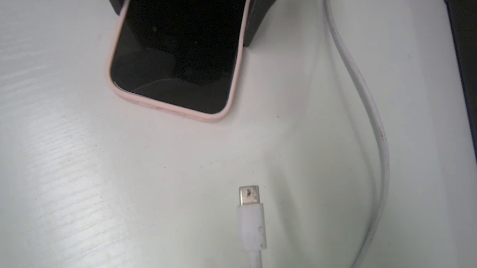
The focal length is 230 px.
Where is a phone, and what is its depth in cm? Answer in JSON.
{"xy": [173, 67], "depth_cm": 15.2}
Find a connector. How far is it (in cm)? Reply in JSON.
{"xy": [250, 210], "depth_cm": 8.8}
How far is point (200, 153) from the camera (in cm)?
15.7
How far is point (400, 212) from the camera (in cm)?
19.5
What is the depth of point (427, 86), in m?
0.213
